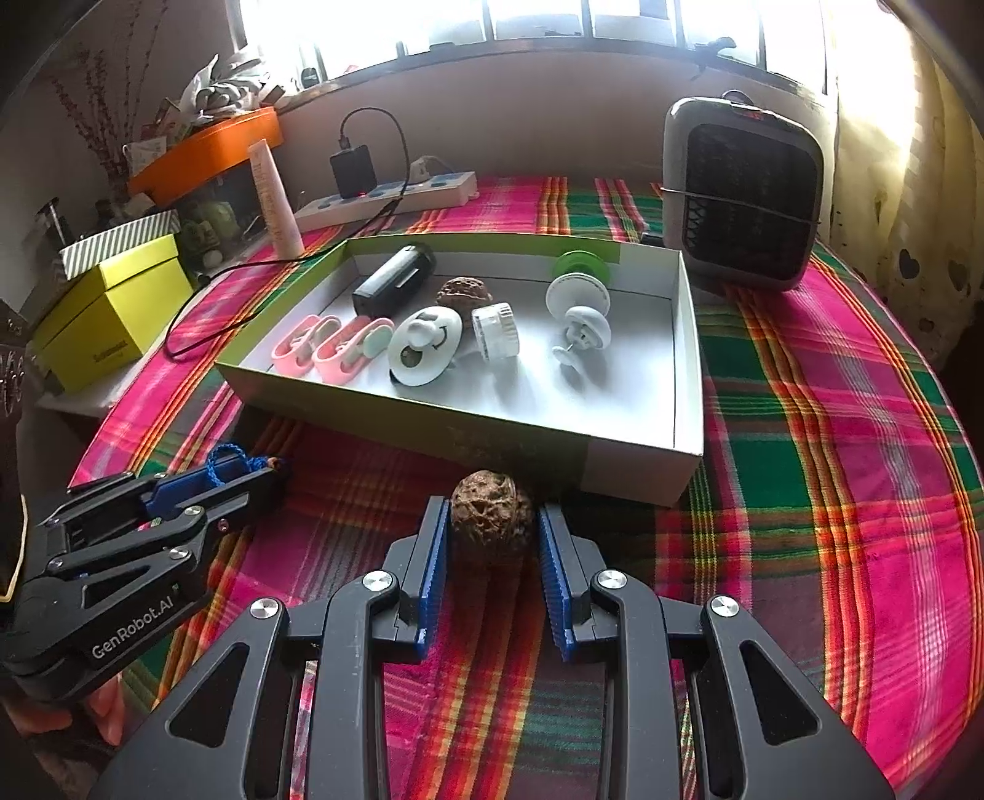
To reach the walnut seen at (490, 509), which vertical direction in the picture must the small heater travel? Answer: Down
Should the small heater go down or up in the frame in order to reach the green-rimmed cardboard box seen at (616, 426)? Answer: Down
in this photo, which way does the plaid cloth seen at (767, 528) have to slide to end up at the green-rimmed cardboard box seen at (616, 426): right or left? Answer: Left
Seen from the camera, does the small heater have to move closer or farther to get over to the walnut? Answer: Closer
